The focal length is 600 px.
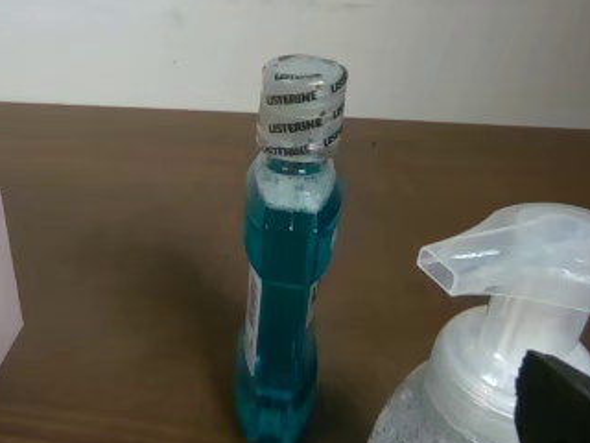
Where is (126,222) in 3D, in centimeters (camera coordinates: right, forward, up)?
(-12.5, 43.1, -0.1)

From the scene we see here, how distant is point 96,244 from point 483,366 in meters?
0.30

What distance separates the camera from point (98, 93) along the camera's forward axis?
0.59 metres

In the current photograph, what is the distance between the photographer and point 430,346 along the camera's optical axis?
0.36m

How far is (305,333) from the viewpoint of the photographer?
0.26 metres

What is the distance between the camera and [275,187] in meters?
0.22

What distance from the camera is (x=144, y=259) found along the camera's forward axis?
398 mm

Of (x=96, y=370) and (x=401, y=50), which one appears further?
(x=401, y=50)

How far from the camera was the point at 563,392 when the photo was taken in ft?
0.28

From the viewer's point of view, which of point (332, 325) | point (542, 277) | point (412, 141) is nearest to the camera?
point (542, 277)

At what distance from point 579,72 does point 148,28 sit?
0.41 meters

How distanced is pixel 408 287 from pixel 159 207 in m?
0.19

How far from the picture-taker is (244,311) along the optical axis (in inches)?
14.51

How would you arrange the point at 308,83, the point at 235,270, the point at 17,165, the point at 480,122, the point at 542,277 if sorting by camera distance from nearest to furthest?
1. the point at 542,277
2. the point at 308,83
3. the point at 235,270
4. the point at 17,165
5. the point at 480,122

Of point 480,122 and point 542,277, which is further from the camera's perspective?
point 480,122

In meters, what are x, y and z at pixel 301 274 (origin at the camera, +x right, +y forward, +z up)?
(0.001, 0.231, -0.019)

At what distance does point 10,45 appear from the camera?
1.829ft

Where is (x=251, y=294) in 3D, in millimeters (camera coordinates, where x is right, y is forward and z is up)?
(-18, 248, -29)

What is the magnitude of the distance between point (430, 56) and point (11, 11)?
410 mm

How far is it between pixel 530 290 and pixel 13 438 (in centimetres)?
23.9

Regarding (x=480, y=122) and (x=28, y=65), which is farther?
(x=480, y=122)

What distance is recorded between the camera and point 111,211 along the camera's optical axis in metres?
0.44

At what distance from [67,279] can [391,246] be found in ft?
0.74
